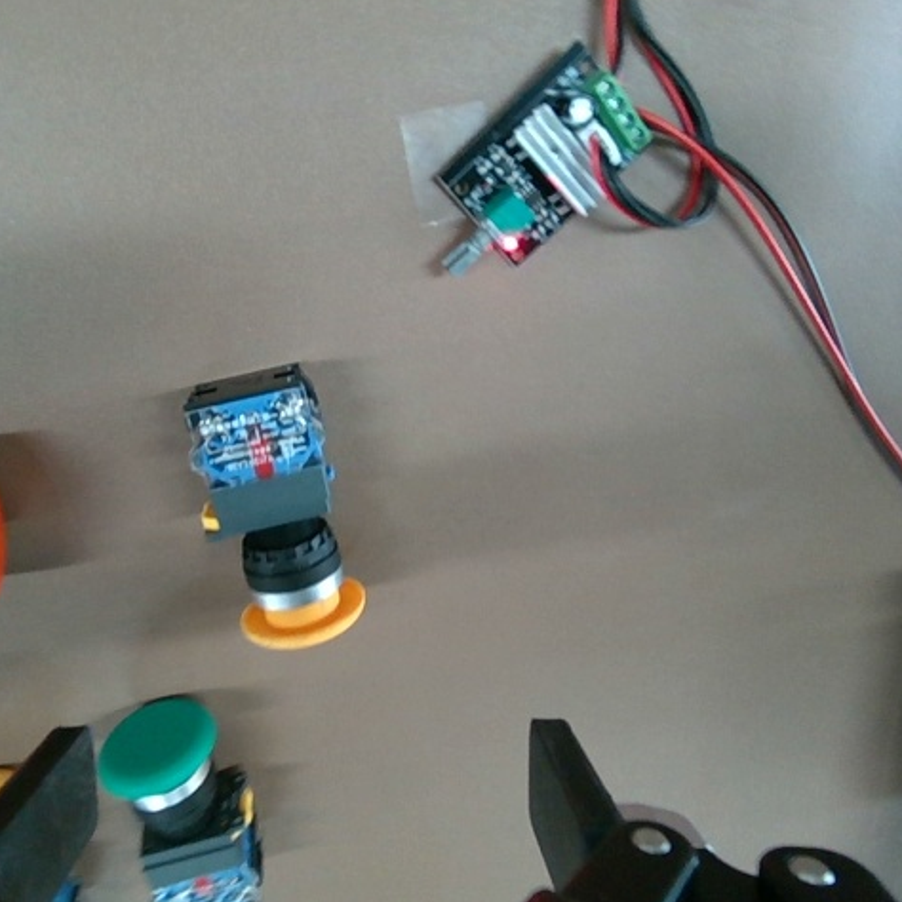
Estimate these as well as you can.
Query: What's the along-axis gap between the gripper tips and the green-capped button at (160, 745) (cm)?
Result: It's 7 centimetres.
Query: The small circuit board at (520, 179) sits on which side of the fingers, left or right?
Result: The small circuit board at (520, 179)? right.
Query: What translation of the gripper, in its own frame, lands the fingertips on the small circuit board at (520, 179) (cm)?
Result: Shift 5 centimetres to the right, 14 centimetres up and 5 centimetres forward.
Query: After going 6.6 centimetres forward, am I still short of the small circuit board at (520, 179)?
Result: No.
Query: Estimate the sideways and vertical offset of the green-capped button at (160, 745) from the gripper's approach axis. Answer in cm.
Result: The alignment correction needed for the green-capped button at (160, 745) in gripper coordinates is 6 centimetres to the left and 4 centimetres down.
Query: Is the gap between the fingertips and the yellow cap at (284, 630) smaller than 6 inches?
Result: Yes.
